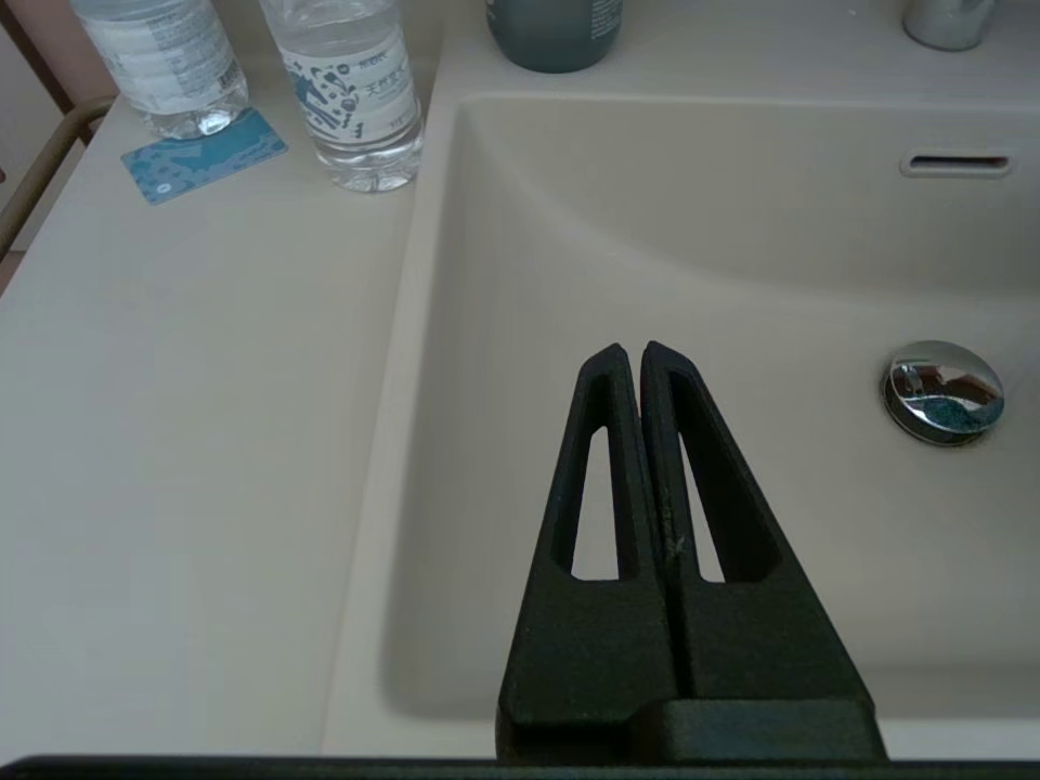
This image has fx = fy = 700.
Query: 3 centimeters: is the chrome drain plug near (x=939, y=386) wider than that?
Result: Yes.
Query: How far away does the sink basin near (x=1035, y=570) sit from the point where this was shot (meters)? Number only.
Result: 0.365
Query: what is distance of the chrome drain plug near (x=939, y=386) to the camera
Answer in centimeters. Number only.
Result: 41.9
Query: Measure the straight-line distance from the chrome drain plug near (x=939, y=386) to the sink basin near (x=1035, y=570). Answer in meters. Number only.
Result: 0.114
